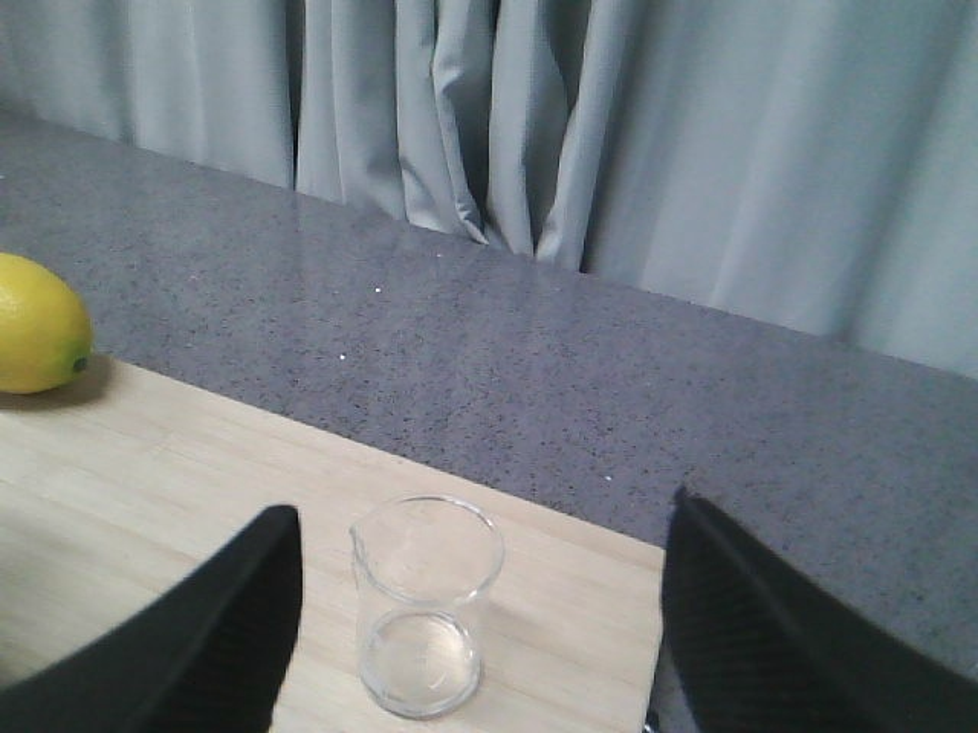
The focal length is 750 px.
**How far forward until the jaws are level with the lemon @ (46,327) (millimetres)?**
approximately 240 millimetres

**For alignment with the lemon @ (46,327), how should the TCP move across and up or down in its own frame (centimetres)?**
20.7 centimetres left, then 4.3 centimetres down

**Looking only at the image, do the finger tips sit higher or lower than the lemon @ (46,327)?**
lower

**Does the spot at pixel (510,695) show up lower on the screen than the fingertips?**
yes

